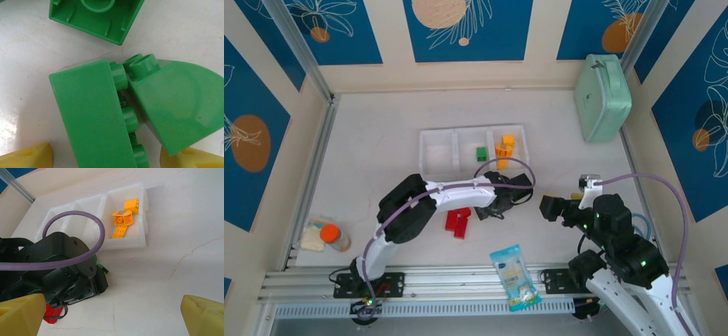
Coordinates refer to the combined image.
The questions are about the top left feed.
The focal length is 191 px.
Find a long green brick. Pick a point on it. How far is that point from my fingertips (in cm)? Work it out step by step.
Where the fingertips would meet: at (106, 152), depth ≈ 9.4 cm
Long green brick: at (93, 135), depth ≈ 6.3 cm
Forward = object depth − fingertip depth = 6.3 − 9.4 = -3.1 cm
Right of the fingertips ≈ -0.5 cm
Down from the fingertips ≈ -1.7 cm
Straight-line distance = √(forward² + right² + down²) = √((-3.1)² + (-0.5)² + (-1.7)²) = 3.6 cm
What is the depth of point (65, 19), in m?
0.08
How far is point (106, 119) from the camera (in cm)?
6.2
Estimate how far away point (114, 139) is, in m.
0.06
